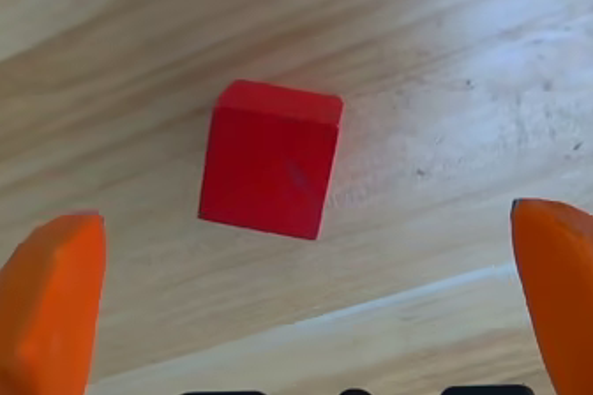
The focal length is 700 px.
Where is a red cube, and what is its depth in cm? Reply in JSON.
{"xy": [274, 134], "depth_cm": 21.3}
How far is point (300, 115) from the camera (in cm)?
21.4
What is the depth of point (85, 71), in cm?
25.9
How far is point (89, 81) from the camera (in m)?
0.260
